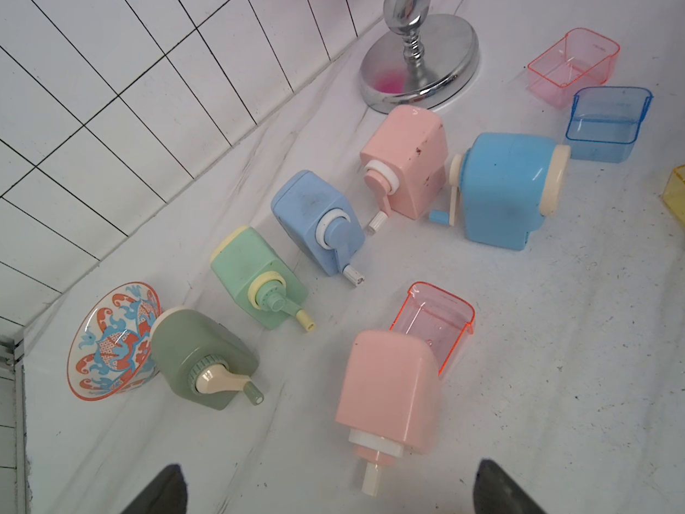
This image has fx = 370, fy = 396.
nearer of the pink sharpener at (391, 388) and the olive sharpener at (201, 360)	pink sharpener
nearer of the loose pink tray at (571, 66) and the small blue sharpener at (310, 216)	small blue sharpener
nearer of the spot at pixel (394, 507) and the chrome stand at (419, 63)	spot at pixel (394, 507)
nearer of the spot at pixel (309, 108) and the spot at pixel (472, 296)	spot at pixel (472, 296)
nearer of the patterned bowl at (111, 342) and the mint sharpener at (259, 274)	mint sharpener
